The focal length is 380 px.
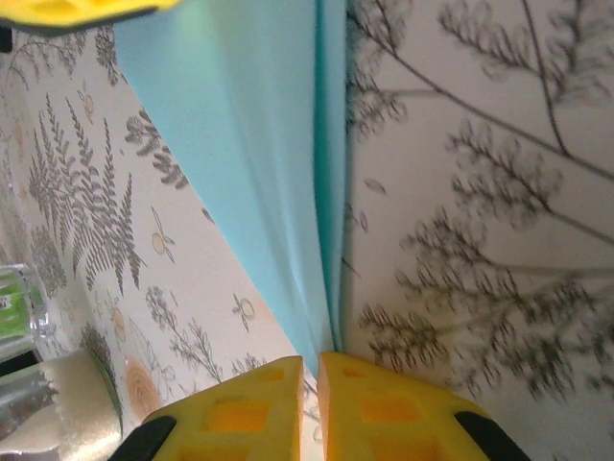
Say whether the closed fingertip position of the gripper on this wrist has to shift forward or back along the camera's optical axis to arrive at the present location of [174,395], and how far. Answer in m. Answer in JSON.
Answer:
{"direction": "forward", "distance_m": 0.064}

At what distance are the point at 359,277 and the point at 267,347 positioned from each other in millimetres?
42

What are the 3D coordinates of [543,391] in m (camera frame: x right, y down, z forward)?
(0.039, 0.027, 0.062)

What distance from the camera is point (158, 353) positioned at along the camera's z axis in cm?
15.9

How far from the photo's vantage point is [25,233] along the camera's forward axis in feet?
0.927

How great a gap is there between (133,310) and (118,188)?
0.182 ft

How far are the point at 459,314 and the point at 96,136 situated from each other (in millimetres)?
163

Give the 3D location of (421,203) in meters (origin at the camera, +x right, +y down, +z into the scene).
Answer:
(0.021, -0.005, 0.070)

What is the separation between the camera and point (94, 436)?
20.0 cm

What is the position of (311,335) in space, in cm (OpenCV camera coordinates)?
(0.0, 2.6, 9.2)

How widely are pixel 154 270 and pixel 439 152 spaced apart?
0.396 ft

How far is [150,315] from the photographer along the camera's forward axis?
6.23 inches

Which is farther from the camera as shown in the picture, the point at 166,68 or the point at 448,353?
the point at 166,68

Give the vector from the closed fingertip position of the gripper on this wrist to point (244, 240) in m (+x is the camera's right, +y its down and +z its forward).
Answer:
(-0.020, -0.033, 0.012)

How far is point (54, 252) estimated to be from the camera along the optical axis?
238 millimetres

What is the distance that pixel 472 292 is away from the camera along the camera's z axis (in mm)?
67

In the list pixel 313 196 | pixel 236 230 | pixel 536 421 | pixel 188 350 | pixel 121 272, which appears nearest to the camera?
pixel 536 421

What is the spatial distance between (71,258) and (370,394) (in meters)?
0.211

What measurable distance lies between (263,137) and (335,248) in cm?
3.2

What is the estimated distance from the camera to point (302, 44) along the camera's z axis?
0.255ft

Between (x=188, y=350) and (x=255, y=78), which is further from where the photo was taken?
(x=188, y=350)

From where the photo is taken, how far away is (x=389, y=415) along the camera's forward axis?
71 mm

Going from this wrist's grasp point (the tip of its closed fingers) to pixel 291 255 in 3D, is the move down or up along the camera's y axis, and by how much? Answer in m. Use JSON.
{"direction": "up", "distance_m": 0.029}

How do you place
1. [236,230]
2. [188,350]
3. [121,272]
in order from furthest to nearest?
[121,272]
[188,350]
[236,230]

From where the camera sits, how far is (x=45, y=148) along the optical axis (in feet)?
0.696

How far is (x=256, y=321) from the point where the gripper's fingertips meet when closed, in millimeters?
25

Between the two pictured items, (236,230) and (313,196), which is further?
(236,230)
